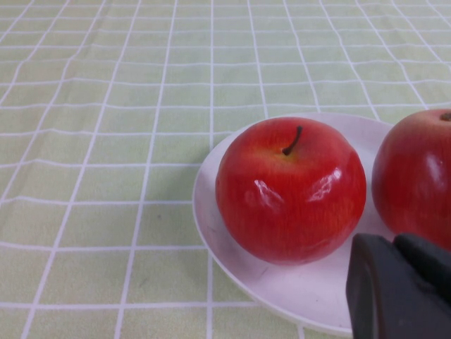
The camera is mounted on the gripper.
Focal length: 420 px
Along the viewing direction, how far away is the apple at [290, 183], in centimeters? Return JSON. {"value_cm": 20.7}
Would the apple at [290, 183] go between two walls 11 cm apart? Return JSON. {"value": true}
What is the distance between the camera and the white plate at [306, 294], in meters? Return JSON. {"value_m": 0.239}
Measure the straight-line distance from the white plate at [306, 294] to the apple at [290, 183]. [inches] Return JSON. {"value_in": 2.8}
